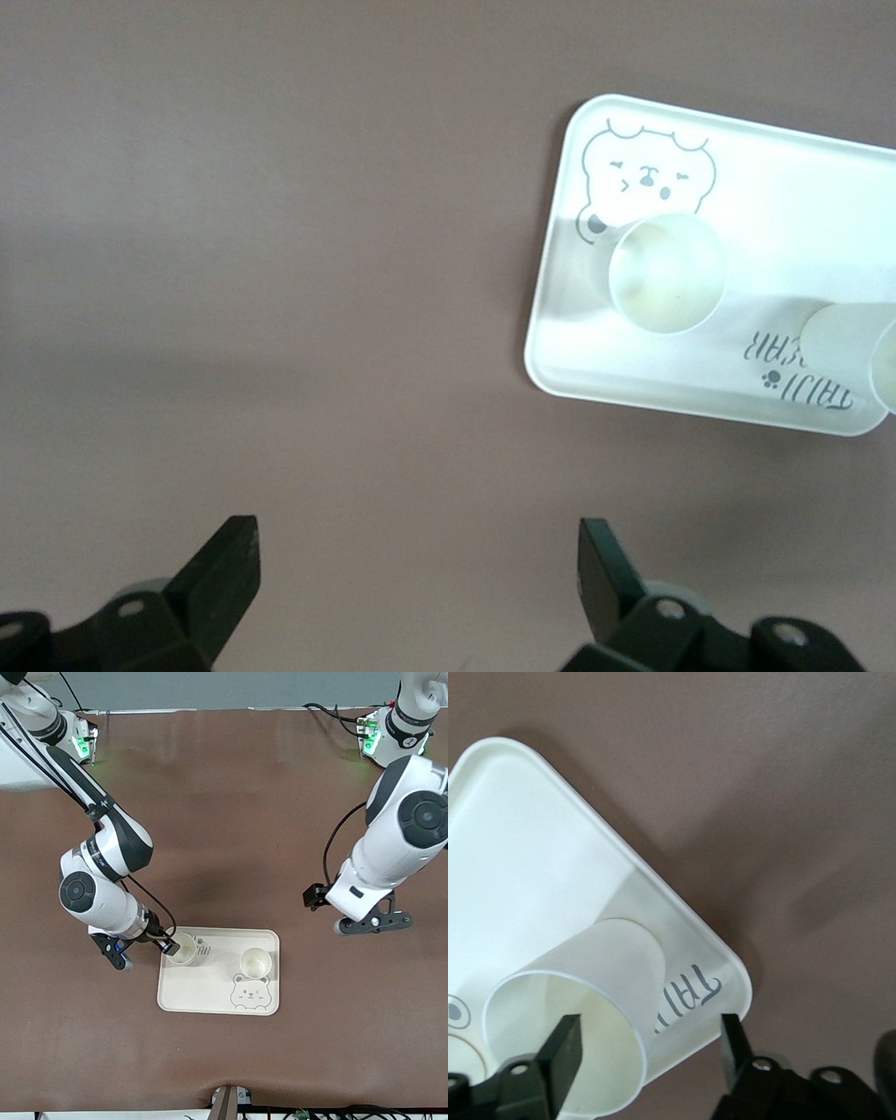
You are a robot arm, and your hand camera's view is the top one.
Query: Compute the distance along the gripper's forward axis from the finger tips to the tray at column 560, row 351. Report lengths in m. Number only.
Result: 0.256
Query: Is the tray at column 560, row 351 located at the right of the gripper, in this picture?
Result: yes
